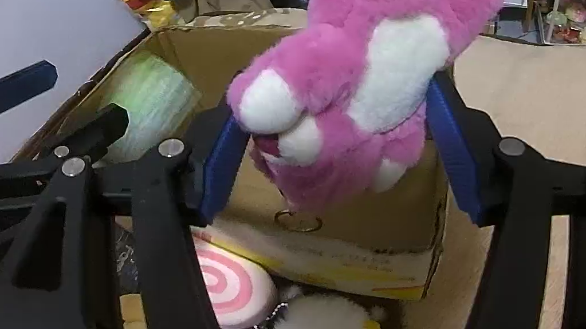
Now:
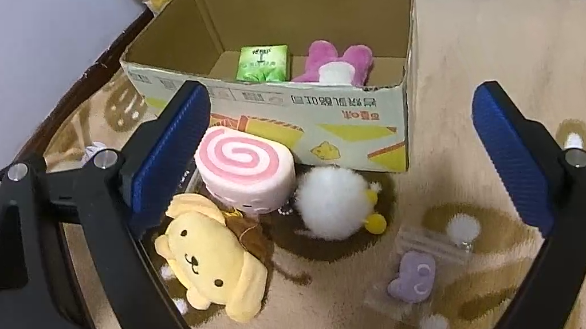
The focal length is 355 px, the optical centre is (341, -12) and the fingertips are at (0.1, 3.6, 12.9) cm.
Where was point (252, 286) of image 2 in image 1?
out of view
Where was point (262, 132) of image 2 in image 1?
[235, 249]
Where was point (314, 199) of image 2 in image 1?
out of view
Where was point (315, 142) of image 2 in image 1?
[303, 271]
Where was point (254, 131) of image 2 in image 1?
[226, 246]
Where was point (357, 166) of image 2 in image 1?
[358, 292]
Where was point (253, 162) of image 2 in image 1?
[219, 287]
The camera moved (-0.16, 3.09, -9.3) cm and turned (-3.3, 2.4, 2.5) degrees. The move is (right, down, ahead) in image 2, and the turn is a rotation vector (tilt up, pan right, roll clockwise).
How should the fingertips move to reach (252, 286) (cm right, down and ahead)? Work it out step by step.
In image 1: out of view, so can't triangulate
Depth ≈ 17.6 cm
Right of the camera ≈ -6.2 cm
Down from the camera ≈ 21.0 cm
Offset = (right, down, depth) - fingertips = (-6.2, 21.0, 17.6) - (0.1, 3.6, 12.9) = (-6.3, 17.4, 4.7) cm
Is that point where the fingertips would close? no
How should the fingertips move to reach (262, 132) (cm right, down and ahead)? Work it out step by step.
In image 1: (235, 249)
Lens distortion: too large to triangulate
Depth ≈ 25.9 cm
Right of the camera ≈ -6.3 cm
Down from the camera ≈ 11.4 cm
Offset = (right, down, depth) - fingertips = (-6.3, 11.4, 25.9) - (0.1, 3.6, 12.9) = (-6.4, 7.8, 13.0) cm
Is that point where the fingertips would close? no
